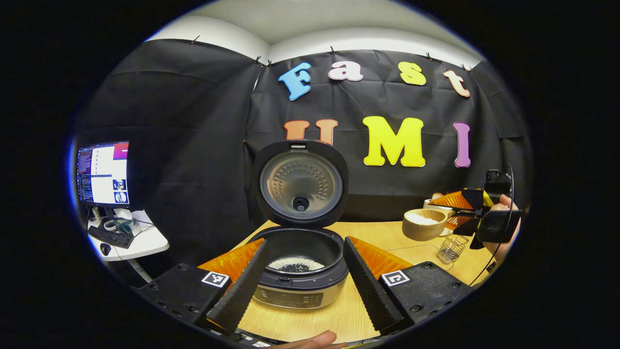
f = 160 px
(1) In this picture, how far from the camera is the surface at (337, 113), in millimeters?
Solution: I'd say 755 millimeters.
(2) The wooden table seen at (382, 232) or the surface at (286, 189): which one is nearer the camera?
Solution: Closer: the surface at (286, 189)
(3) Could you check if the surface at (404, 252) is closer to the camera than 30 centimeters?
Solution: No
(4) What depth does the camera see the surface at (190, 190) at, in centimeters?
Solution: It's 65 centimeters away.
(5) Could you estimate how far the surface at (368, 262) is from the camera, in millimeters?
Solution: The surface at (368, 262) sits about 91 millimeters away.
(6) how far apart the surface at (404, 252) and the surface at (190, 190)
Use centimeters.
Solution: Best guess: 102 centimeters.
